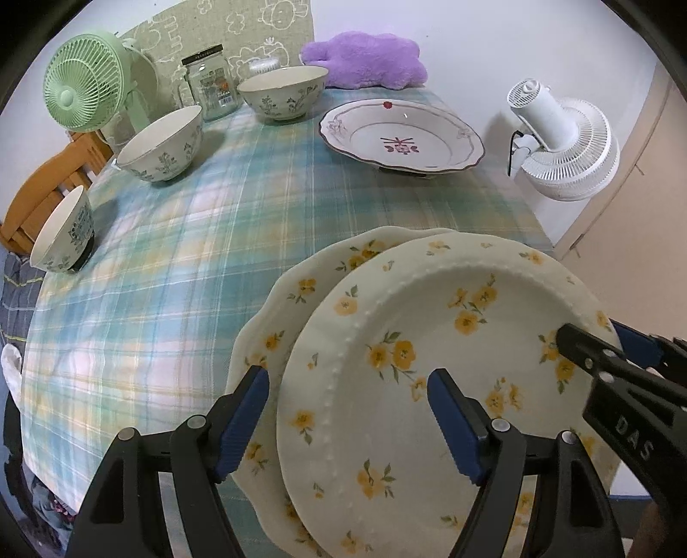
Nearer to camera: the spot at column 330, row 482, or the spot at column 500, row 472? the spot at column 500, row 472
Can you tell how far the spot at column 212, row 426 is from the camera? 73 mm from the camera.
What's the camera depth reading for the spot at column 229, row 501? Its depth is about 118 mm.
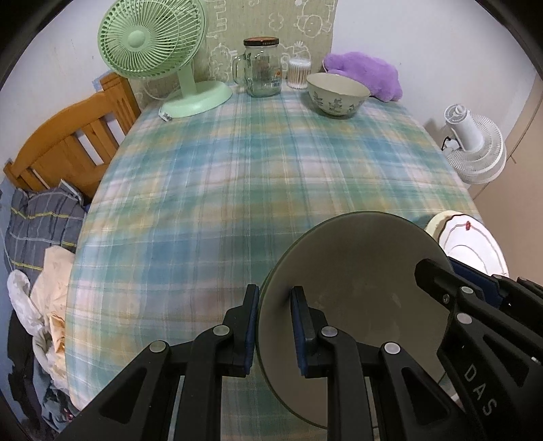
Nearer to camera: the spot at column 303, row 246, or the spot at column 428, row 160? the spot at column 303, row 246
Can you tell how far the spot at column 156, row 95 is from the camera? 430 mm from the camera.
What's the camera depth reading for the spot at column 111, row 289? Its depth is about 193 mm.
